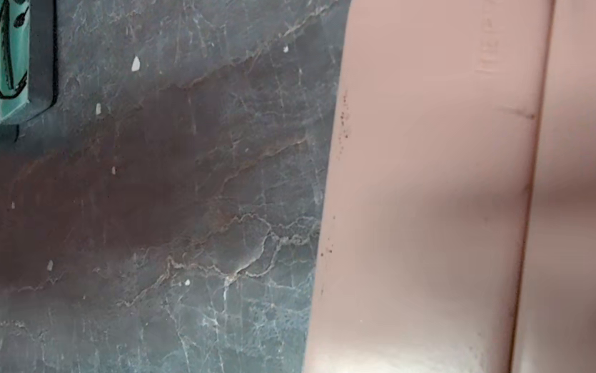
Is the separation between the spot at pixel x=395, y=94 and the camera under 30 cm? Yes.
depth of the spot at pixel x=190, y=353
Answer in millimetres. Depth: 268 mm.
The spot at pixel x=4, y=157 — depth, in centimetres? Somewhere near 44.1 cm.
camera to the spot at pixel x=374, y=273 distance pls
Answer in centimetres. 15.2 cm or so.
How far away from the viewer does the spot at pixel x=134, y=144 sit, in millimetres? I'd say 307 mm.
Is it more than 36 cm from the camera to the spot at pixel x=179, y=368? No.
